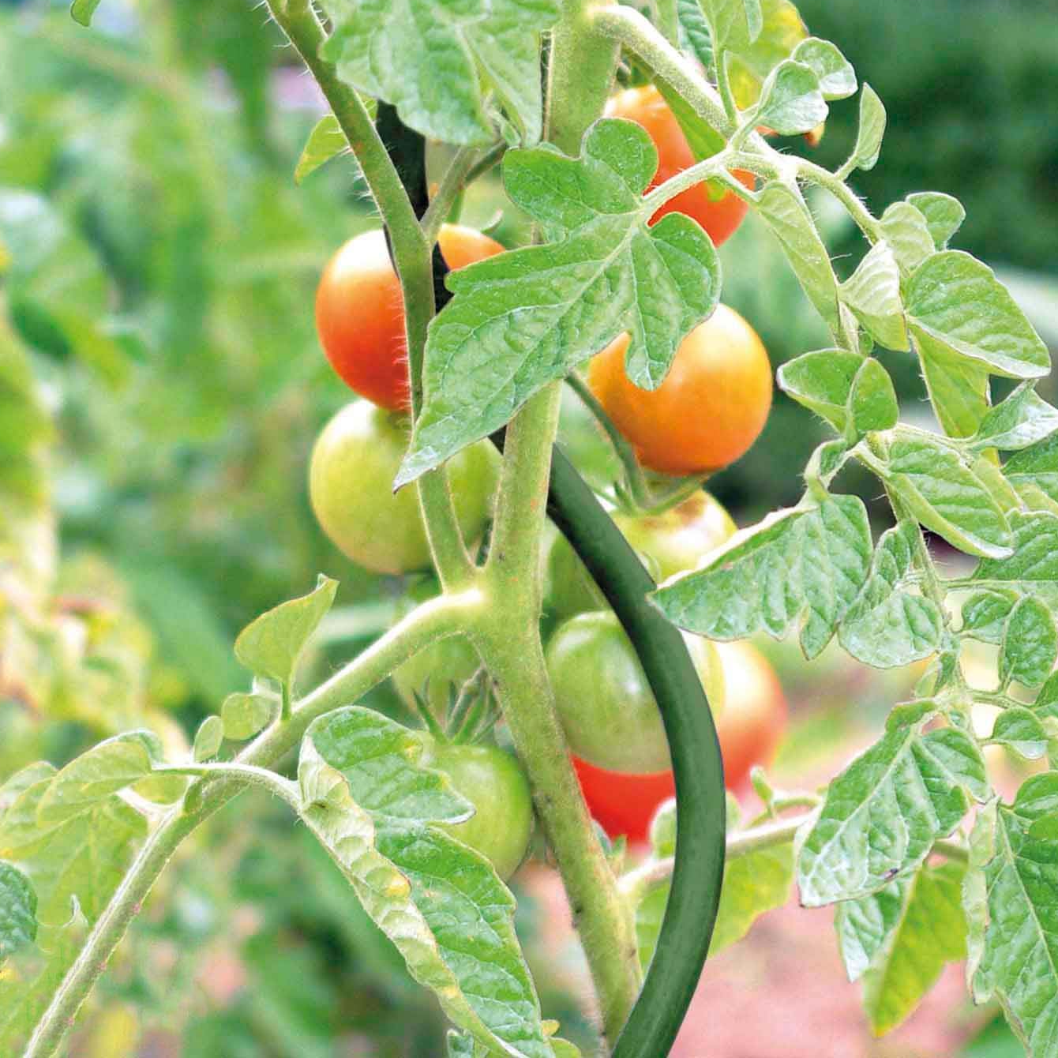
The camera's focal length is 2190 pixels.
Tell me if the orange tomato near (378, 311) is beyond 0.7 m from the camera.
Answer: No.
